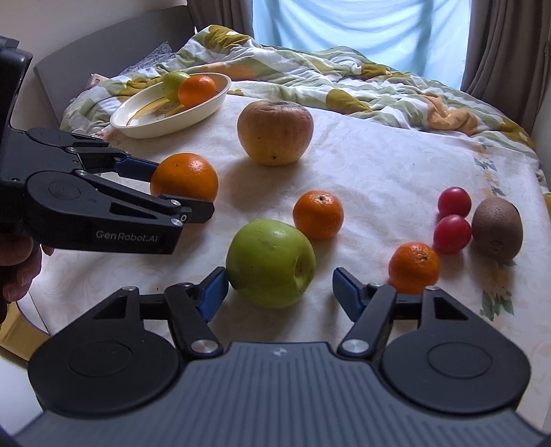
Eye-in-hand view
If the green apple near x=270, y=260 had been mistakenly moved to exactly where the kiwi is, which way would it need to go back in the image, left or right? Left.
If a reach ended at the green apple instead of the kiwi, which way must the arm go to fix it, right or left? Right.
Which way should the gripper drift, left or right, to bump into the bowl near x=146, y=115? Left.
